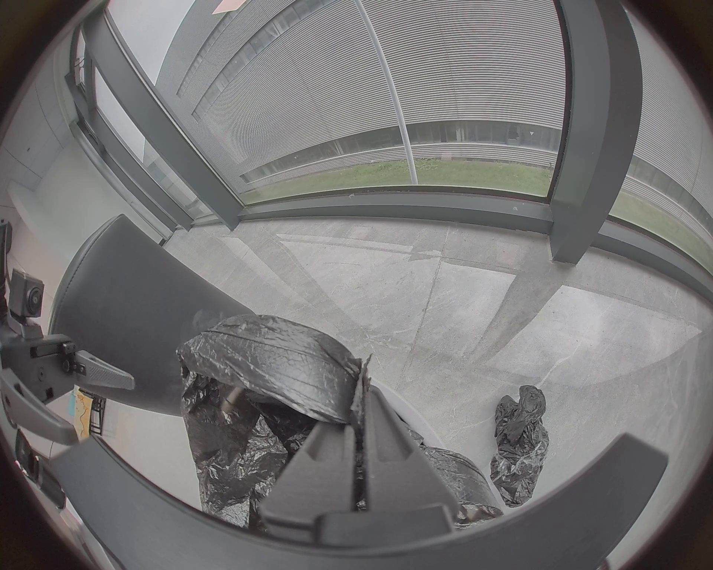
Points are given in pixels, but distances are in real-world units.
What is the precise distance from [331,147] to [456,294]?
0.54m

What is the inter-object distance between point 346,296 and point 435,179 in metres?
0.40

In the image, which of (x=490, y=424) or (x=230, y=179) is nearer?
(x=490, y=424)

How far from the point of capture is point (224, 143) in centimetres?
61.9

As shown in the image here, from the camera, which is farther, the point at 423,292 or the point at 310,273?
the point at 310,273

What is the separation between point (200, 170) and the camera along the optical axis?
0.77 meters

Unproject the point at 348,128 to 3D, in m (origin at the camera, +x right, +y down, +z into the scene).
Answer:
(-0.021, -0.423, 0.431)

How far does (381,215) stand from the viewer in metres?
0.57

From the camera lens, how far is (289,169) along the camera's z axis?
64.3 centimetres

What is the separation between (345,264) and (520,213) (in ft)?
1.52

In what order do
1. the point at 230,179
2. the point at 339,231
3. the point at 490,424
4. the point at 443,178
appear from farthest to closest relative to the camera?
the point at 230,179 > the point at 339,231 > the point at 443,178 > the point at 490,424

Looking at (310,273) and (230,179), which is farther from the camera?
(230,179)

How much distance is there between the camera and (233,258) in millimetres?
821

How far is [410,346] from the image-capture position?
13.70 inches

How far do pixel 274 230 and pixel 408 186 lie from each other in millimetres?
579

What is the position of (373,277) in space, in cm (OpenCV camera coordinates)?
(4.1, -2.1, 46.5)

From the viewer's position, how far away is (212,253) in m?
0.98

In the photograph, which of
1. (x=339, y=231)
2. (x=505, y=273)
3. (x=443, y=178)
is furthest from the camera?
(x=339, y=231)

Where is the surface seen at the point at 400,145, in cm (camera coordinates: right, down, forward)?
(11.2, -36.2, 42.3)

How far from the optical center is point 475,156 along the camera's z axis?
35.8cm

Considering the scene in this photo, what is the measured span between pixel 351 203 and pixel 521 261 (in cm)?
50.5

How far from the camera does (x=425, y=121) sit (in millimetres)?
342

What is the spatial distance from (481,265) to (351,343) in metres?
0.33
